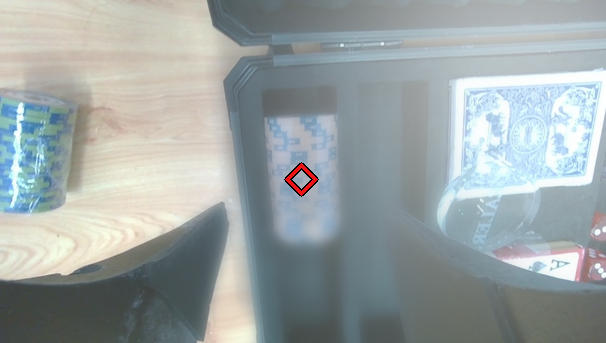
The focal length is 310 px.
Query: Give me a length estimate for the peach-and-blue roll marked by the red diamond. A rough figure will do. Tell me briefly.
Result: Roughly 7cm.
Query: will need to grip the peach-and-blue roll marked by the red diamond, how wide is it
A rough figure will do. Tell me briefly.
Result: Just about 4cm.
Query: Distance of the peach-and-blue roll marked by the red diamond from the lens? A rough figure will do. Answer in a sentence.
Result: It's 16cm away.
